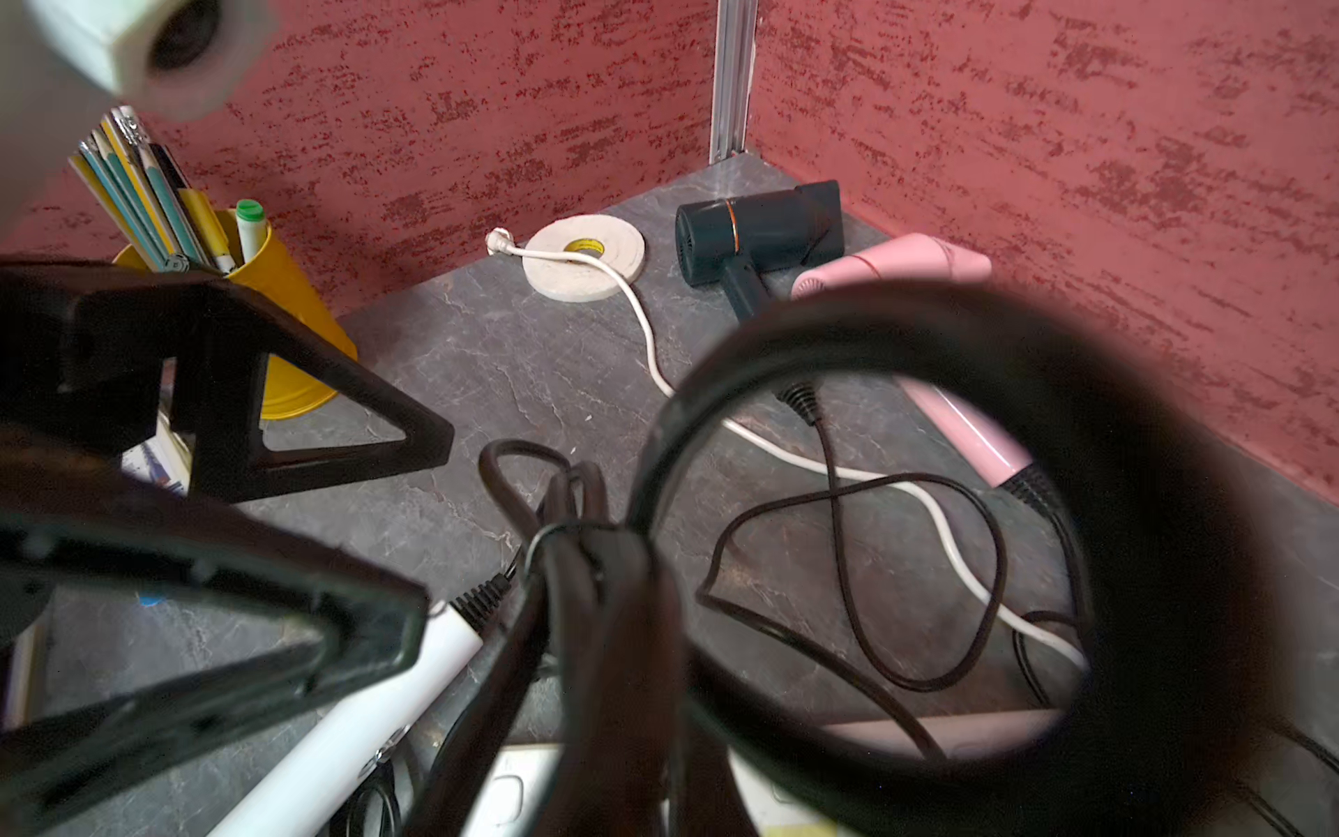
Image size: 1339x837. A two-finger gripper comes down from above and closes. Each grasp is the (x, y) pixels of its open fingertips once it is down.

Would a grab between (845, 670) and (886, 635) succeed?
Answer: Yes

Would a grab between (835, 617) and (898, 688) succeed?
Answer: No

